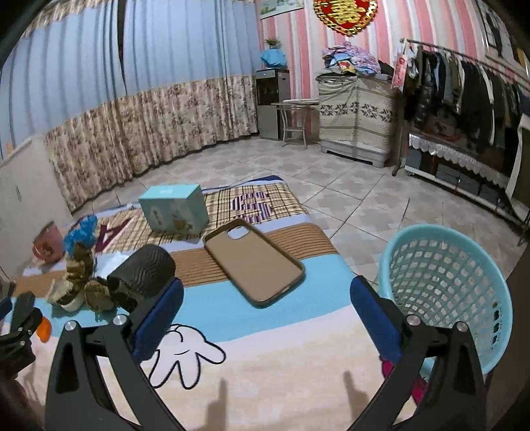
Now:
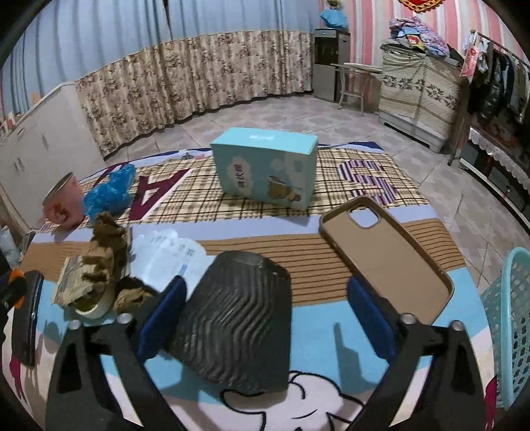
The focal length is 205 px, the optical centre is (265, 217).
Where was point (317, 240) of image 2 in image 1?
[203, 251]
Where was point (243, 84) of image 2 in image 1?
[193, 134]
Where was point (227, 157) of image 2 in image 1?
[148, 207]
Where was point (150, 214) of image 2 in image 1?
[108, 247]
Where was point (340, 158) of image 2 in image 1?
[235, 194]
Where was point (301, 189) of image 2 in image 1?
[191, 221]
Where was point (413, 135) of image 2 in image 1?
[355, 156]
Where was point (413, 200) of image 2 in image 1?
[287, 213]
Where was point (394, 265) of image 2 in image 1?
[251, 259]
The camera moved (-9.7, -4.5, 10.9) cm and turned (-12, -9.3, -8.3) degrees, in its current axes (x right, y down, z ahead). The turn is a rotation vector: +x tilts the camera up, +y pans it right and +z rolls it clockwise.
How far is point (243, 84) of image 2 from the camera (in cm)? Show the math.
In image 1: (193, 134)
Lens distortion: too large to triangulate
Estimated depth ≈ 206.9 cm
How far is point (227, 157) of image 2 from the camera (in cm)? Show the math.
In image 1: (148, 207)
Lens distortion: too large to triangulate
Estimated depth ≈ 21.0 cm
